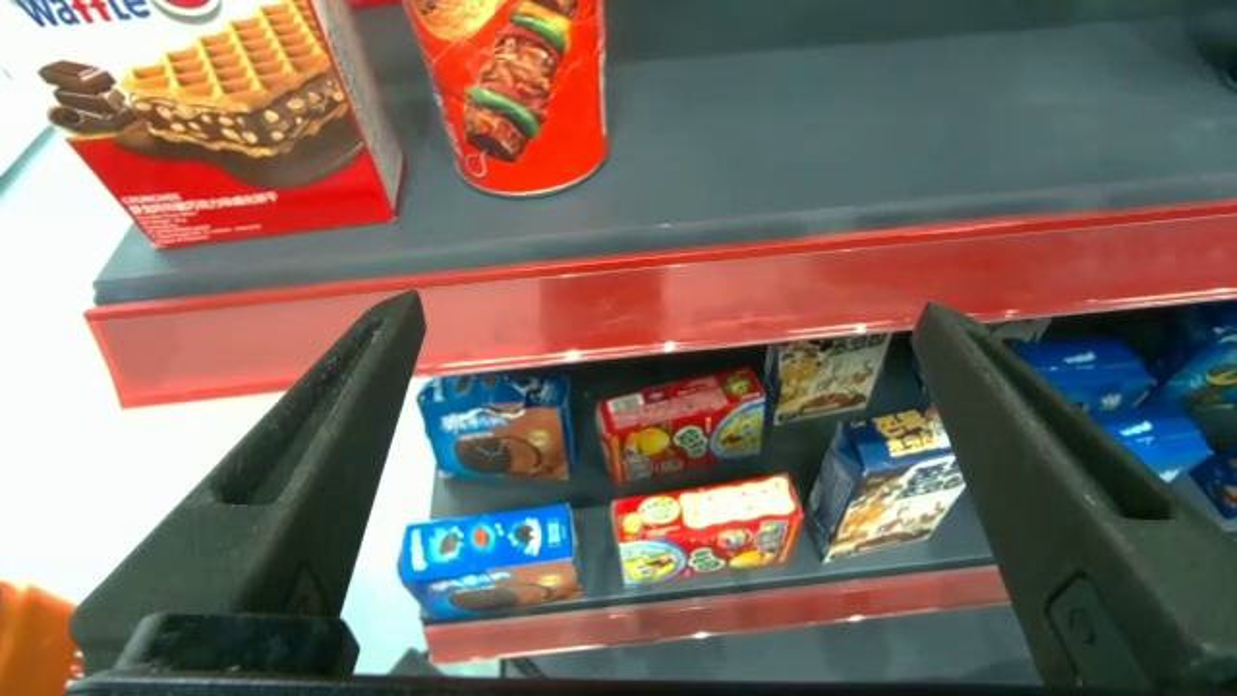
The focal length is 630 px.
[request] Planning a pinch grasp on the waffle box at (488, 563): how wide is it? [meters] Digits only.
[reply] 0.135
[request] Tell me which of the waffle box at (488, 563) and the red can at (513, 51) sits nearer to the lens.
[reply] red can
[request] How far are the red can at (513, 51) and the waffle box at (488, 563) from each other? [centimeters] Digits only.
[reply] 39.8
